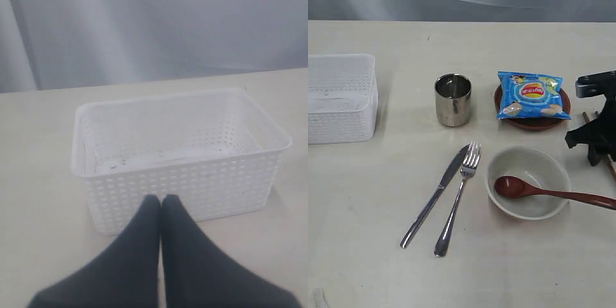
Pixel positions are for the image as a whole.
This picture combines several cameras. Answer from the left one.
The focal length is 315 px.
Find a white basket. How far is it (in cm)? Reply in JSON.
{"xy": [184, 184], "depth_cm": 30.4}
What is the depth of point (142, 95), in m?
0.641
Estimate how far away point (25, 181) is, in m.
0.426
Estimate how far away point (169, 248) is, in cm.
8.0
